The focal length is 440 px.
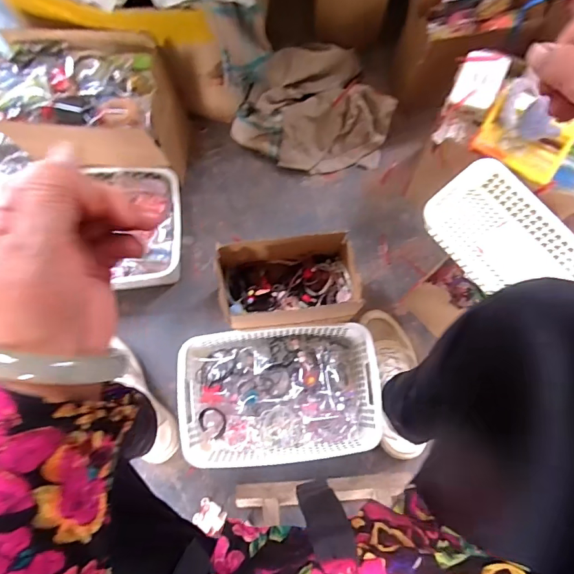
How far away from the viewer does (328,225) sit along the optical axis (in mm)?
831

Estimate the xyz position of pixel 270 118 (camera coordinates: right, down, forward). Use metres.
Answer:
(-0.030, -0.305, 0.811)

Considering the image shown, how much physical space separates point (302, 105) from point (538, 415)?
671mm

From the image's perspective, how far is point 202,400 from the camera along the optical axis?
69.0 cm

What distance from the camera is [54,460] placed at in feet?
0.711

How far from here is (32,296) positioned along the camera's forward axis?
0.201 m

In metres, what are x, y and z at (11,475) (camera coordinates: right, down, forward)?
(-0.132, 0.090, 0.206)

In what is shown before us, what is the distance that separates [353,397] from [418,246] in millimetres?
300

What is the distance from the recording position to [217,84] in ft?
2.502

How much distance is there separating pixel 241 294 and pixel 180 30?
389 mm

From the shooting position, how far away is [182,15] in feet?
2.019

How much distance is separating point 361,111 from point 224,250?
0.378 m

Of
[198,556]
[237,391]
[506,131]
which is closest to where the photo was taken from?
[198,556]

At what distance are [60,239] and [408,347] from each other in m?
0.615

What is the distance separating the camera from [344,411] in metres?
0.703

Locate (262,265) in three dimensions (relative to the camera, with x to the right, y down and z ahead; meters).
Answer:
(-0.040, -0.034, 0.716)

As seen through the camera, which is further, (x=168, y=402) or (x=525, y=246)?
(x=168, y=402)

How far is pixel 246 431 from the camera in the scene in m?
0.679

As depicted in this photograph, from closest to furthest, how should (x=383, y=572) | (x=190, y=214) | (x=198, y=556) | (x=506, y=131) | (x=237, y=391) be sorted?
(x=383, y=572) < (x=198, y=556) < (x=506, y=131) < (x=237, y=391) < (x=190, y=214)

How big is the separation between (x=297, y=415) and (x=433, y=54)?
25.03 inches

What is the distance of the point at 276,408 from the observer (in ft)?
2.267

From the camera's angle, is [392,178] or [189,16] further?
[392,178]
